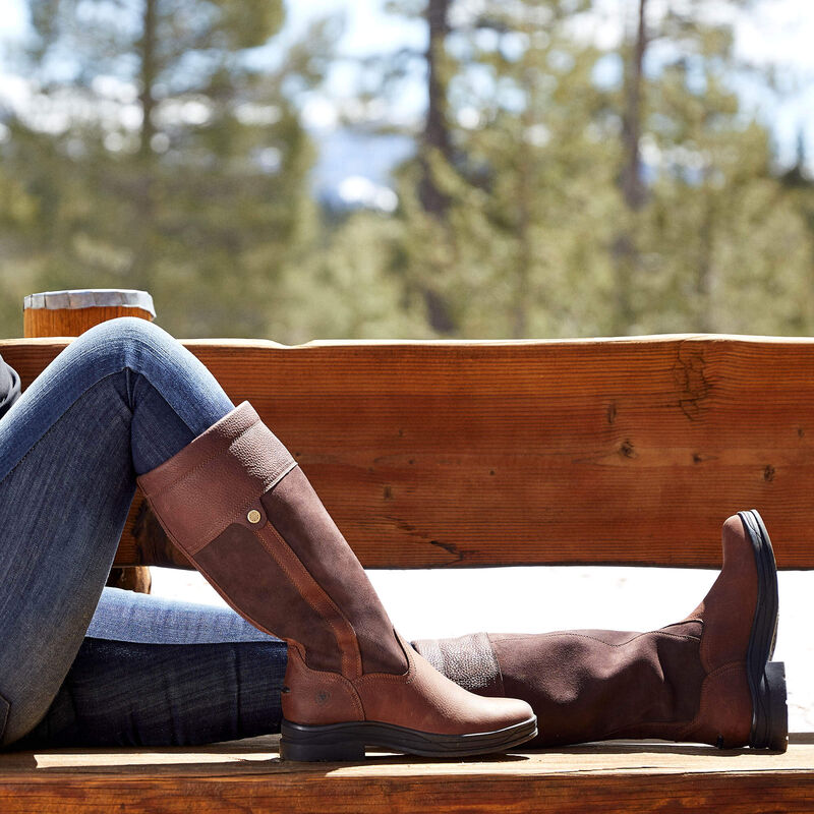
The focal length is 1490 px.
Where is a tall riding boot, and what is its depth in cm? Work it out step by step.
Position in the image: (315, 603)
Opposite edges: (184, 448), (441, 753)
Size in the image = √((441 - 184)² + (753 - 448)²) = 399 px
Physical size ≈ 40.4 cm
Depth = focal length · physical size / size in the image = 1490 · 40.4 / 399 = 150.9 cm
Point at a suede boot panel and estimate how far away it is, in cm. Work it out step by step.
Position in the image: (601, 680)
Opposite edges: (504, 680), (701, 680)
Size in the image = 701 - 504 = 197 px
Physical size ≈ 21.7 cm
Depth = focal length · physical size / size in the image = 1490 · 21.7 / 197 = 164.1 cm
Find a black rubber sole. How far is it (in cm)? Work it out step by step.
Position in the image: (392, 741)
Opposite edges: (280, 743), (536, 735)
Size in the image = √((536 - 280)² + (743 - 735)²) = 256 px
Physical size ≈ 26.2 cm
Depth = focal length · physical size / size in the image = 1490 · 26.2 / 256 = 152.5 cm
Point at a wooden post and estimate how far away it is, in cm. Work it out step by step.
Position in the image: (75, 324)
Opposite edges: (77, 291), (134, 590)
Size in the image = √((134 - 77)² + (590 - 291)²) = 304 px
Physical size ≈ 42.5 cm
Depth = focal length · physical size / size in the image = 1490 · 42.5 / 304 = 208.3 cm
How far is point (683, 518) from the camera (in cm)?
193.7
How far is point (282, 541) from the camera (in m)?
1.487
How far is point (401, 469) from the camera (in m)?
1.949
